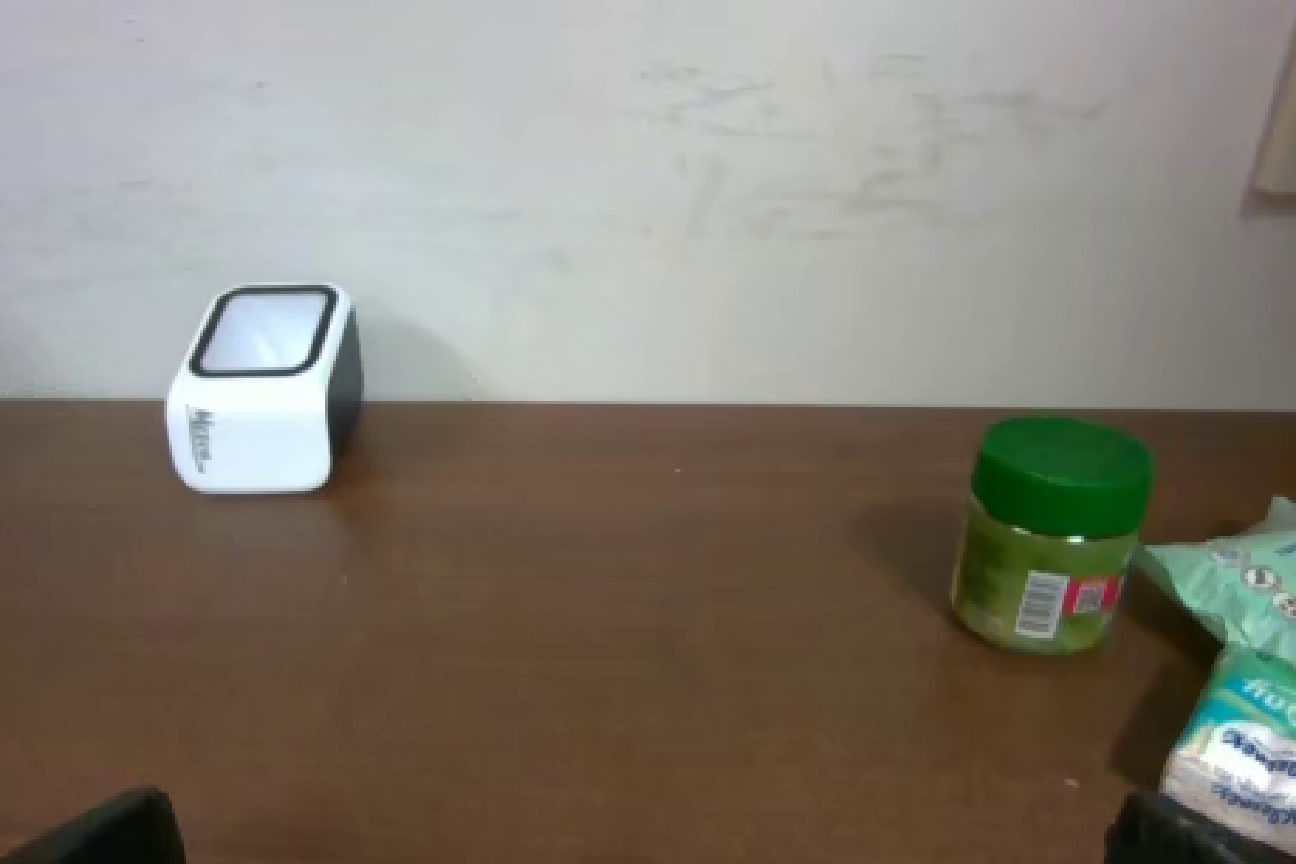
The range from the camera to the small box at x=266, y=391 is 503 mm.
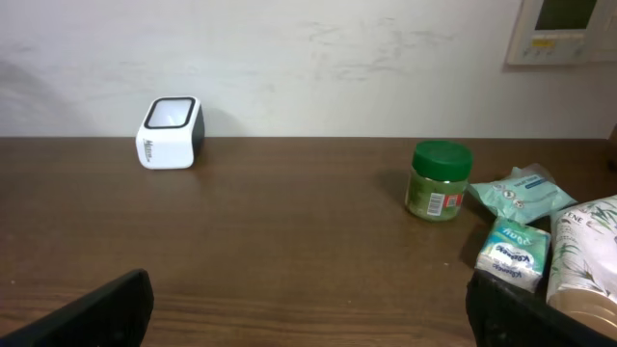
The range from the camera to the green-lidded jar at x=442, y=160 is 351 mm.
